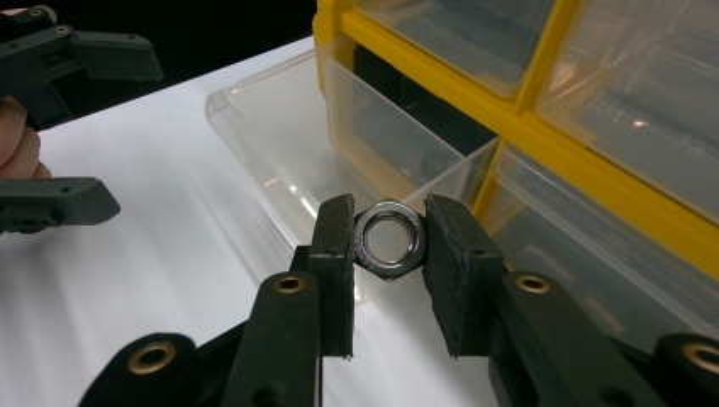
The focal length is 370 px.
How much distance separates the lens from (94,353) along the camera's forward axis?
211mm

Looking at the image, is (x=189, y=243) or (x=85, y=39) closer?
(x=85, y=39)

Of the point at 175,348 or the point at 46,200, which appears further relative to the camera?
the point at 46,200

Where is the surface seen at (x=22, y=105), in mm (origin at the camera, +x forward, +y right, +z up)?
(201, -184, 53)

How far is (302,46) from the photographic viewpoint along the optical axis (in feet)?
1.369

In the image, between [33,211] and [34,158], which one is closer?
[33,211]

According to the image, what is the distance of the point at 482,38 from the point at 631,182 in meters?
0.080

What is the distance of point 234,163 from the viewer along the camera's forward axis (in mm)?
304

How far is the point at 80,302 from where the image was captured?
229 millimetres

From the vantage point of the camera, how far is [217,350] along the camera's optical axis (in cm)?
6.4

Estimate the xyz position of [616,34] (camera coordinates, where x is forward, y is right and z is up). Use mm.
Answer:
(117, 83, 54)

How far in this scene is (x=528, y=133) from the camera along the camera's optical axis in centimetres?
15.2

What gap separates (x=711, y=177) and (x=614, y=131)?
1.20 inches

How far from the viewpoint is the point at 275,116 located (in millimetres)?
226

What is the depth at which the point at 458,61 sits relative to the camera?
0.168 metres

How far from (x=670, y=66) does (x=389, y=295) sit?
6.84 inches

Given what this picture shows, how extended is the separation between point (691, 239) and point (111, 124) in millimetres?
407

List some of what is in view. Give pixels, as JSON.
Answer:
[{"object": "pulled-out clear drawer", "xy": [289, 134]}]
